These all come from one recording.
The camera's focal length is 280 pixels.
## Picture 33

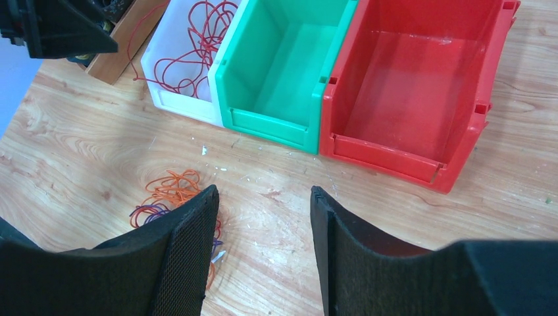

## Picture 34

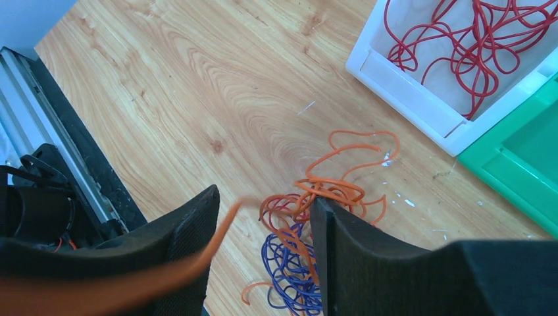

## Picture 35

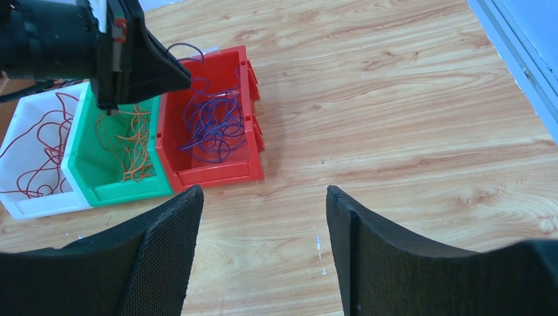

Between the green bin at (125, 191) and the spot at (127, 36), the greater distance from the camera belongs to the green bin at (125, 191).
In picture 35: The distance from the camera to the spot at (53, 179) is 17 in.
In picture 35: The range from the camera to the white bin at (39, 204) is 15 in.
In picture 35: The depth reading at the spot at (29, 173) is 16 in.
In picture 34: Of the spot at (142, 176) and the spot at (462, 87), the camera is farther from the spot at (142, 176).
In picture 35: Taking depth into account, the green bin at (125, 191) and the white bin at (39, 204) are 5 in apart.
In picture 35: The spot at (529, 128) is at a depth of 13 in.
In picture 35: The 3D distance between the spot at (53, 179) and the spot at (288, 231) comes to 15 in.
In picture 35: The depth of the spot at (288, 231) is 14 in.
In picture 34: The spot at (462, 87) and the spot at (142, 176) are 13 in apart.
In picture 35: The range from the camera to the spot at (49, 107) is 17 in.
